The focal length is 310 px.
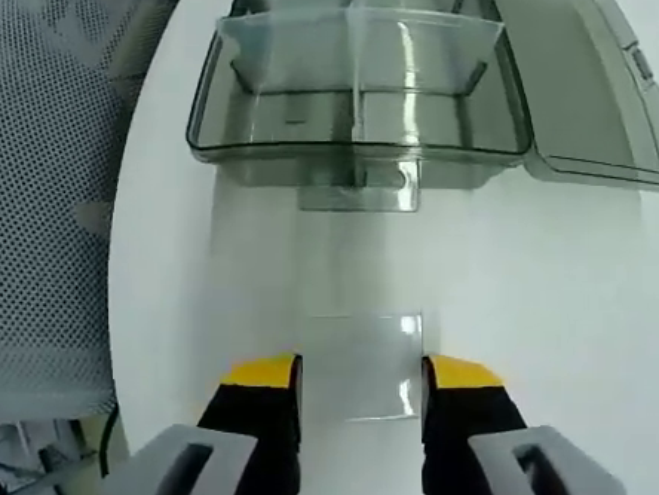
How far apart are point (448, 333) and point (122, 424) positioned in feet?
0.613

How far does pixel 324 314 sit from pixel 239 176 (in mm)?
67

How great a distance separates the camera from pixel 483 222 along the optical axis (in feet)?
0.420

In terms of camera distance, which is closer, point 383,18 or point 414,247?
point 383,18

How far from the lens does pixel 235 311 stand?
134 mm

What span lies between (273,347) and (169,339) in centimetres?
5.4

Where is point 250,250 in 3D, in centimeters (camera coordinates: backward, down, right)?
(-13.6, 0.2, -3.5)

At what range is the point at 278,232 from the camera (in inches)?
5.34

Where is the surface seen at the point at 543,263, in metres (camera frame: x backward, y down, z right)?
(-0.123, 0.010, 0.100)

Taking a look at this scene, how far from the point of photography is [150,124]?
0.490ft

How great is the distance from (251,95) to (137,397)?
0.564ft

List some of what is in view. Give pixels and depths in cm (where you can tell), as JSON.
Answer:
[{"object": "white table", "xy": [594, 303], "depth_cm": 11.7}, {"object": "clear grey compartment box", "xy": [356, 101]}, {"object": "clear divider", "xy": [361, 354]}, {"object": "grey mesh office chair", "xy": [2, 168]}]

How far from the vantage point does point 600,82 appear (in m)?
0.117

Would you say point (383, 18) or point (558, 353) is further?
point (558, 353)

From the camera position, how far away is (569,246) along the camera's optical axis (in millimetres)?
122

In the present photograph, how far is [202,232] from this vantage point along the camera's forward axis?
0.456 feet

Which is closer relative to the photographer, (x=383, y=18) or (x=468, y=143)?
(x=383, y=18)

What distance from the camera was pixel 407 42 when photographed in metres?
0.101
